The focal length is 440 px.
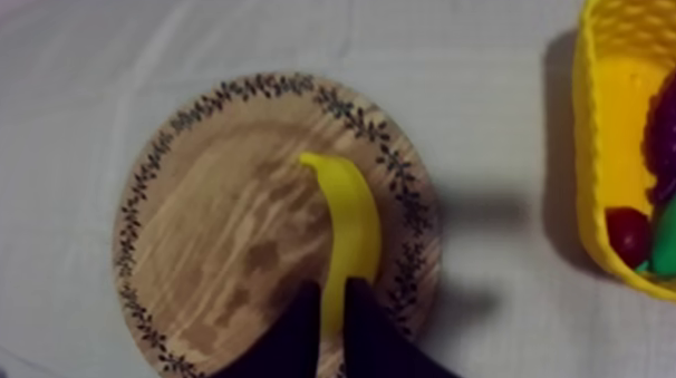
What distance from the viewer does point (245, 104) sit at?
0.379m

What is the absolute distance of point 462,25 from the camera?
0.357 meters

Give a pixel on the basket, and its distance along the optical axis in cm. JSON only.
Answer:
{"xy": [586, 153], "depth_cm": 23.0}

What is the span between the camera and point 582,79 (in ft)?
0.769

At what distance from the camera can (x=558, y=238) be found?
0.988 ft

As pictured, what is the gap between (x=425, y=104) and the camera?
0.349 meters

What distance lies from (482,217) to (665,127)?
0.555 ft

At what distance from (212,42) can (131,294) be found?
262mm

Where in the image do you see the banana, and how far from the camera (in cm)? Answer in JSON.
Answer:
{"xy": [346, 225], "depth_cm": 31.8}

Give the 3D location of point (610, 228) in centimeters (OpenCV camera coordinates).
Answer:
(19.1, 2.7, 26.0)

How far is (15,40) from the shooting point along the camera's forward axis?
522 millimetres

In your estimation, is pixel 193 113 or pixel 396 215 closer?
pixel 396 215

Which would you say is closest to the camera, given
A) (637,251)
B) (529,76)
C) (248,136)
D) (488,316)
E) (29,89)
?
(637,251)

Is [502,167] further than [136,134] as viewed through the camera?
No

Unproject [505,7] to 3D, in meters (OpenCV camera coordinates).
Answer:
(0.152, -0.167, 0.350)

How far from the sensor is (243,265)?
353mm

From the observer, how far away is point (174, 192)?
1.257ft

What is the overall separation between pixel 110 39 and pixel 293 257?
14.11 inches

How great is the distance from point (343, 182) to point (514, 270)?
0.483 ft

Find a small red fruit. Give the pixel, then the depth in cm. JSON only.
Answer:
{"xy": [628, 231], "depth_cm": 25.4}
